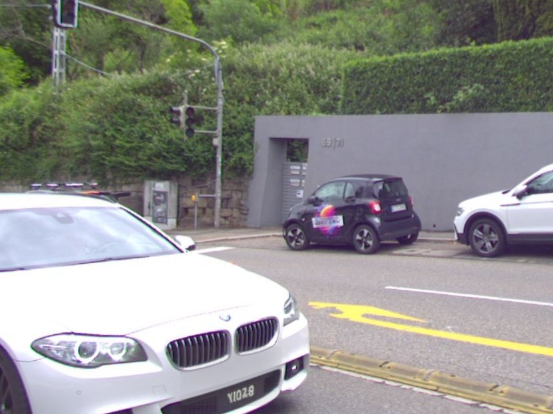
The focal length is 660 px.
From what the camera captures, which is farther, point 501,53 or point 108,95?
point 108,95

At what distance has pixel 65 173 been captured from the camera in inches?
934

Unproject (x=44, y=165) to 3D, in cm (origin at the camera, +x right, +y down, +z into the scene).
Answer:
(-755, -137, 2402)

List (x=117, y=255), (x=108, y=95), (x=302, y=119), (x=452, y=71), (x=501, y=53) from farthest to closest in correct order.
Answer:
(x=108, y=95)
(x=302, y=119)
(x=452, y=71)
(x=501, y=53)
(x=117, y=255)

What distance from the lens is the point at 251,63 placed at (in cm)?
2171

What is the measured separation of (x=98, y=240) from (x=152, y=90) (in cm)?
1630

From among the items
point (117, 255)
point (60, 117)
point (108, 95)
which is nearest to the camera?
point (117, 255)

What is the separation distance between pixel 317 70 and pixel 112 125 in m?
6.67

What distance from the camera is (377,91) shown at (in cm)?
1754

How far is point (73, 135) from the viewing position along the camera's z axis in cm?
2380

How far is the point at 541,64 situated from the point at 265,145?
8.48 meters

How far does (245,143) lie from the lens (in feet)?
66.4

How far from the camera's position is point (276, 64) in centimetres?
2168

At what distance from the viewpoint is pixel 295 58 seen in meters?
23.4

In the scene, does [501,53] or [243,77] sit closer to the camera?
[501,53]

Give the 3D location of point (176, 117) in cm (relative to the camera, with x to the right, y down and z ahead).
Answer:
(-293, -263, 2097)

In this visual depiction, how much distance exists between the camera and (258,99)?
68.7ft

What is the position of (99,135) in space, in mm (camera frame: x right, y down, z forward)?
(-5382, -2184, 22076)

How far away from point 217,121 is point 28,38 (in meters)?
23.0

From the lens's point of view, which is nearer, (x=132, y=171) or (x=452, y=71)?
(x=452, y=71)

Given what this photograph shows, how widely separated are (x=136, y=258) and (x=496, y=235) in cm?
755

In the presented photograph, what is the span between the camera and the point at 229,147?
66.8 ft

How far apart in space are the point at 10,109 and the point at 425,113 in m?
16.3
